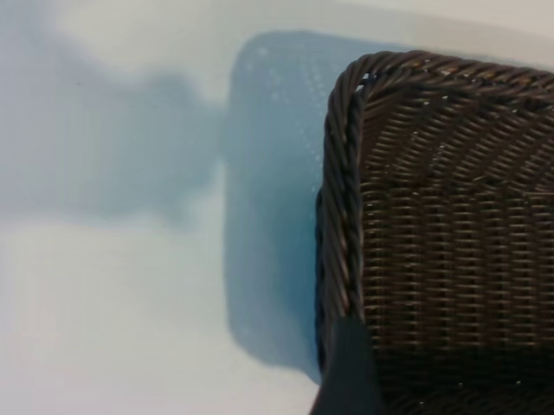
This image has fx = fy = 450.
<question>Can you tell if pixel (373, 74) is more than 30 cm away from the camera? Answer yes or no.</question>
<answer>No.</answer>
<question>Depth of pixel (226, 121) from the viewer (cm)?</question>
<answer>28.8 cm.</answer>
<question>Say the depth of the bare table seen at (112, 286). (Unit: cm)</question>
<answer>24.9 cm.</answer>
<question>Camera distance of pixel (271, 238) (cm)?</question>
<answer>28.1 cm.</answer>
